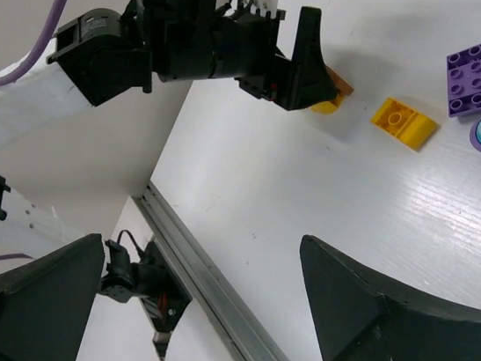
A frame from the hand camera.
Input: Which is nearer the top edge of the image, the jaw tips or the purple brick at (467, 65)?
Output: the purple brick at (467, 65)
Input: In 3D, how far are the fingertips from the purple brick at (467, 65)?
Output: around 315 mm
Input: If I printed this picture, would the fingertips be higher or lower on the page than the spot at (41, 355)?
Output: higher
